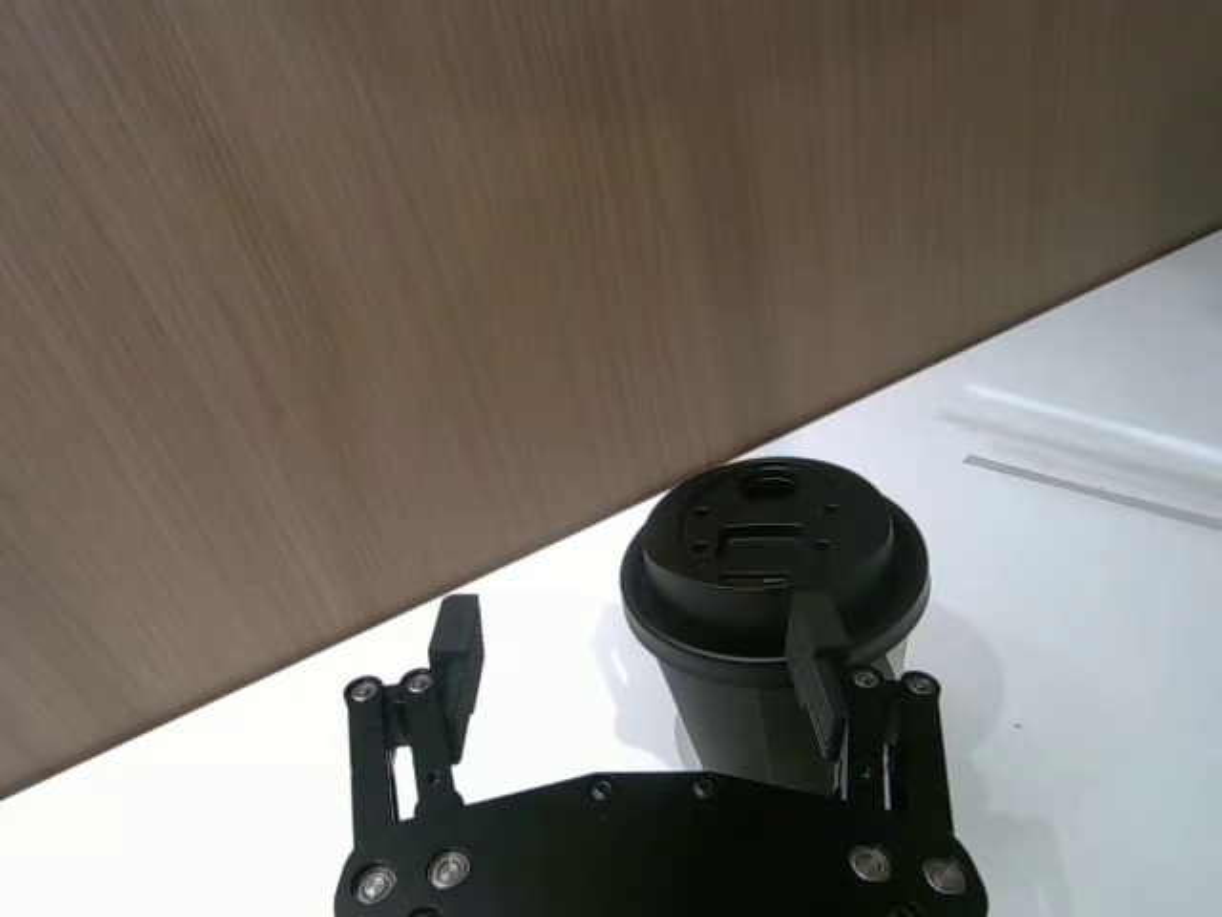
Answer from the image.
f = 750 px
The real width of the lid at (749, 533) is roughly 8.2 cm.
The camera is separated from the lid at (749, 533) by 21.1 cm.
